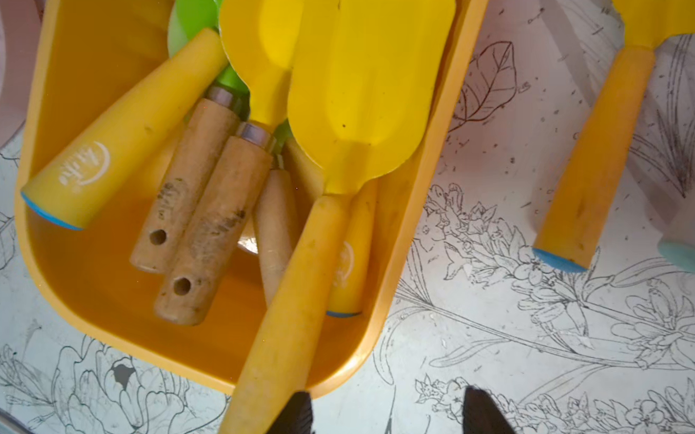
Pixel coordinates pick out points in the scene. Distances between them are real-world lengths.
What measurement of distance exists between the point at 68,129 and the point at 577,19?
9.71 inches

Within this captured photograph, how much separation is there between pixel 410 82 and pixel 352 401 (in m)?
0.173

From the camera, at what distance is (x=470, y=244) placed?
191 mm

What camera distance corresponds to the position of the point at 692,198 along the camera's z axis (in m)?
0.142

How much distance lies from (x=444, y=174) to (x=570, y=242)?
0.070m

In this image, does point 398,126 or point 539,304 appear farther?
point 539,304

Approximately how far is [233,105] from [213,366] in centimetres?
11.5

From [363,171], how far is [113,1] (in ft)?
0.441

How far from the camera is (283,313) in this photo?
141 millimetres

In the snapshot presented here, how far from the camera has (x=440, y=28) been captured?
0.461 feet

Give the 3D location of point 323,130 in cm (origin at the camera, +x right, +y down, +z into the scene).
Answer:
(-1.0, -3.7, 16.5)

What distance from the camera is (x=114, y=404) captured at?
256 millimetres

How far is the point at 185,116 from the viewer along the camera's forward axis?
0.609 ft

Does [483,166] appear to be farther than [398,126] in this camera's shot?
Yes

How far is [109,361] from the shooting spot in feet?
0.829

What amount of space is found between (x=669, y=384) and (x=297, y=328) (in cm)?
20.2

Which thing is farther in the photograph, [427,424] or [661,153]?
[427,424]

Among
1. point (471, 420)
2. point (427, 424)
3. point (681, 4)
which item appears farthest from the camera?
point (427, 424)

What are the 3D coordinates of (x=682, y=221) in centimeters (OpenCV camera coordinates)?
(14.8, 0.2, 14.0)

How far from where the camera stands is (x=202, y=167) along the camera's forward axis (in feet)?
0.580

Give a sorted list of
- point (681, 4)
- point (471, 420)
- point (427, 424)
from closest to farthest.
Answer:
point (471, 420) < point (681, 4) < point (427, 424)

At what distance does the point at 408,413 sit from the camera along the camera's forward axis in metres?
0.210

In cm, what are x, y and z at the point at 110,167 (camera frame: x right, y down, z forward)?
(-9.9, -2.0, 16.3)
